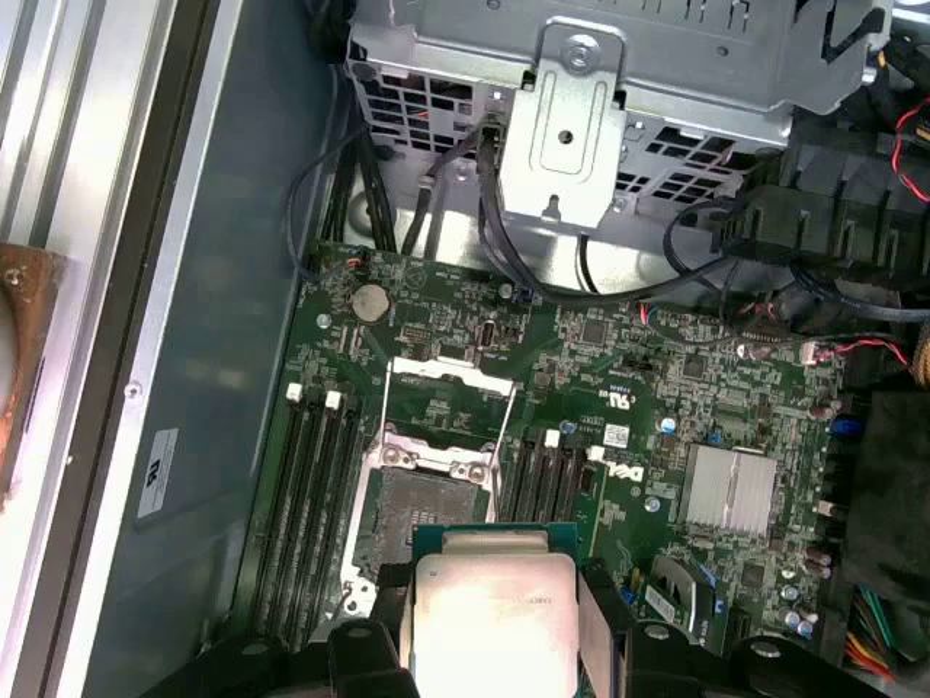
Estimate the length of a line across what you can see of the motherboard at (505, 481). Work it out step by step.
Physical span ≈ 30.5 cm
Edges: (269, 436), (819, 543)
Span in pixels = √((819 - 269)² + (543 - 436)²) = 560 px
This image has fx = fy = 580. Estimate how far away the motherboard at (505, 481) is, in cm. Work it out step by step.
Depth = focal length × physical span / span in pixels = 580 × 30.5 / 560 = 31.6 cm
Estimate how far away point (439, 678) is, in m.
0.148
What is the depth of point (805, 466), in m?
0.315
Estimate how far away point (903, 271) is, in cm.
24.8
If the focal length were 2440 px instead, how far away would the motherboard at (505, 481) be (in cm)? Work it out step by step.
Depth = focal length × physical span / span in pixels = 2440 × 30.5 / 560 = 132.9 cm
